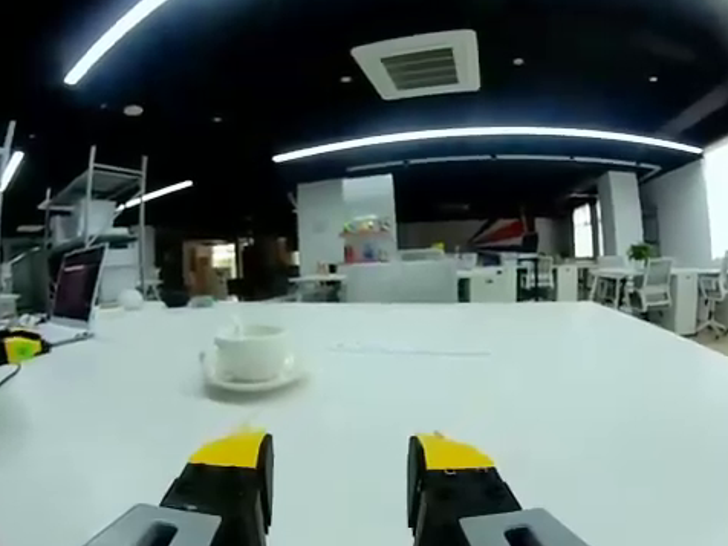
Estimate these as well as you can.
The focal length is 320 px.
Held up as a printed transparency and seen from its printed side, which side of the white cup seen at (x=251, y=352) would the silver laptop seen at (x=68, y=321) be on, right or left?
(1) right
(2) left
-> (2) left
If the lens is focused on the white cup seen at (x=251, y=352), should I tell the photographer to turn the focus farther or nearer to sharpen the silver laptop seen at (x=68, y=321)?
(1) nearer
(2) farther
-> (2) farther
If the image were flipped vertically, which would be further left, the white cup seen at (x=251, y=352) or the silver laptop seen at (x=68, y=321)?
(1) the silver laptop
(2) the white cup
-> (1) the silver laptop
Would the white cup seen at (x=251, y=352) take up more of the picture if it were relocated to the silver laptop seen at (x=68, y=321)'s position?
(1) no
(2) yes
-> (1) no
